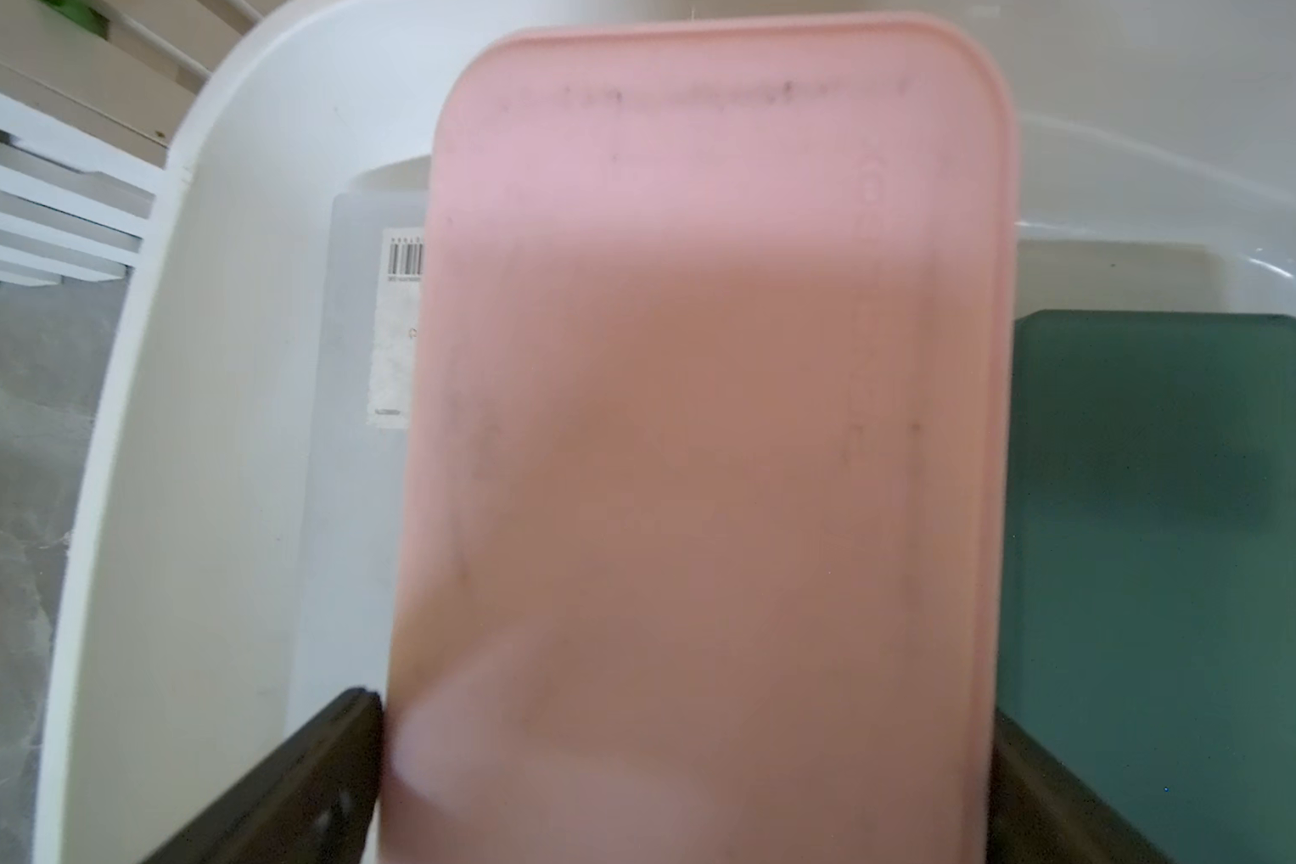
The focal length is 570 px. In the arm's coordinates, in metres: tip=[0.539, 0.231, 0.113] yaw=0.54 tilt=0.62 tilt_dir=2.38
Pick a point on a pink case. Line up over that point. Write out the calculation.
Pink case: at (693, 651)
Going straight down, the gripper lands at: (649, 720)
Gap right in the picture ≈ 0.009 m
Gap up in the picture ≈ 0.015 m
Picture right, in the arm's axes = (cos(yaw), sin(yaw)) = (cos(0.54), sin(0.54)) = (0.858, 0.514)
Picture up, in the arm's axes = (-sin(yaw), cos(yaw)) = (-0.514, 0.858)
Move = gap right × picture right + gap up × picture up = 0.009 × (0.858, 0.514) + 0.015 × (-0.514, 0.858) = (0.000, 0.017) m
Goal = tip + move = (0.539, 0.231) + (0.000, 0.017) = (0.539, 0.248) m
Distance to move = √(0.000² + 0.017²) = 0.017 m
Already lined up (within 0.02 m)? 0.017 < 0.02, so yes
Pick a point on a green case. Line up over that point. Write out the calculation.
Green case: at (1157, 661)
Going straight down, the gripper lands at: (649, 720)
Gap right in the picture ≈ 0.117 m
Gap up in the picture ≈ -0.005 m, ignoring height (the point only appears above the landing spot because of the viewpoint)
Picture right, in the arm's axes = (cos(yaw), sin(yaw)) = (cos(0.54), sin(0.54)) = (0.858, 0.514)
Picture up, in the arm's axes = (-sin(yaw), cos(yaw)) = (-0.514, 0.858)
Move = gap right × picture right + gap up × picture up = 0.117 × (0.858, 0.514) + (-0.005) × (-0.514, 0.858) = (0.103, 0.056) m
Goal = tip + move = (0.539, 0.231) + (0.103, 0.056) = (0.642, 0.287) m
Distance to move = √(0.103² + 0.056²) = 0.117 m
Already lined up (within 0.02 m)? 0.117 ≥ 0.02, so no
